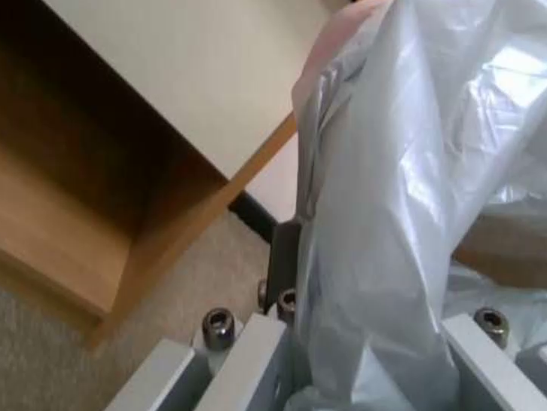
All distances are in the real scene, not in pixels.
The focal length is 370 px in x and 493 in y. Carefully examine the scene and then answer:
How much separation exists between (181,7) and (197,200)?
14.1 cm

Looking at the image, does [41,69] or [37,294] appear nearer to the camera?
[37,294]

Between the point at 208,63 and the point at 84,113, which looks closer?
the point at 208,63

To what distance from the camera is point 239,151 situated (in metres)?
0.285

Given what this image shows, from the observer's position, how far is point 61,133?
0.472m

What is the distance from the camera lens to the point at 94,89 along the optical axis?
539 mm

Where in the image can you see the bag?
(462, 126)

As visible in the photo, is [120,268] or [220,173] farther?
[120,268]

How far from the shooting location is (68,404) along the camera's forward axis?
427 mm

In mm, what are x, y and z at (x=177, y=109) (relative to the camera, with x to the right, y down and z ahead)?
(-67, -51, 266)

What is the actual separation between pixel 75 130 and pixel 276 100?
344 millimetres

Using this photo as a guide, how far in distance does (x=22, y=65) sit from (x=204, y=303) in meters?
0.361

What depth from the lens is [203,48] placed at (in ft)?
0.792

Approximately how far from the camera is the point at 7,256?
0.376m

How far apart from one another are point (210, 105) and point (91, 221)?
26.7cm

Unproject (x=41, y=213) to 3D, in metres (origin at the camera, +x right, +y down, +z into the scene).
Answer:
(-0.251, 0.007, 0.415)

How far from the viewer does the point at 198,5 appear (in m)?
0.227

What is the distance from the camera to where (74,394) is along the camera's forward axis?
437 millimetres
